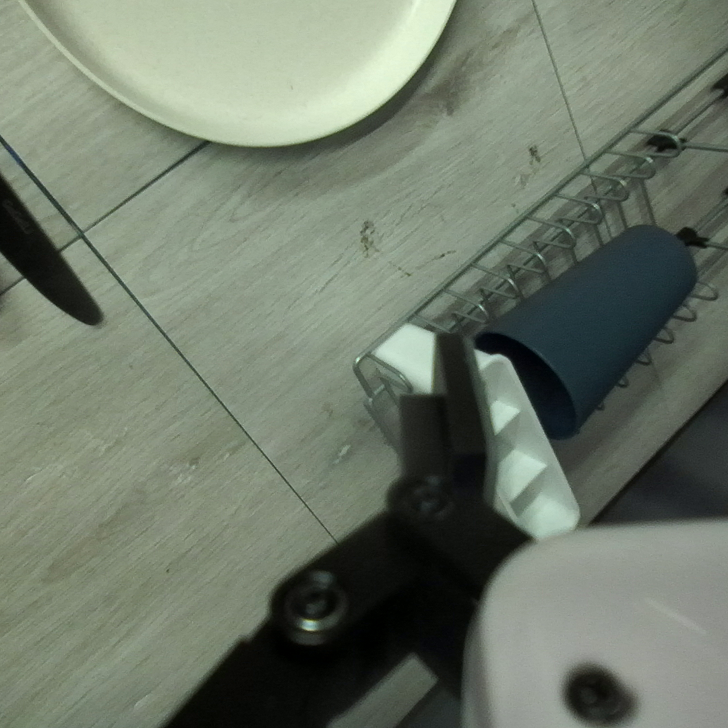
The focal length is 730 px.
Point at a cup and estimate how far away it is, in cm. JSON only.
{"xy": [605, 324], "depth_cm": 45.5}
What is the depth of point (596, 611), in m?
0.074
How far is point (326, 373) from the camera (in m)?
0.463
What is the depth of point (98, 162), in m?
0.356
